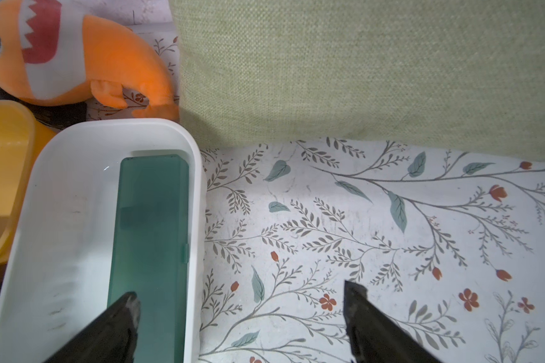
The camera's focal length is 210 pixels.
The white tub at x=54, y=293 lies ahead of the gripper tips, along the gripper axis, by 86 mm.
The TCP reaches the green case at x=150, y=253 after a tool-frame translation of 88 mm left, 56 mm down and 89 mm forward.
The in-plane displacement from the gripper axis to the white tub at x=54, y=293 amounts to 198 mm left and 105 mm down.
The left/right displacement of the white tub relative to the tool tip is 198 mm left.
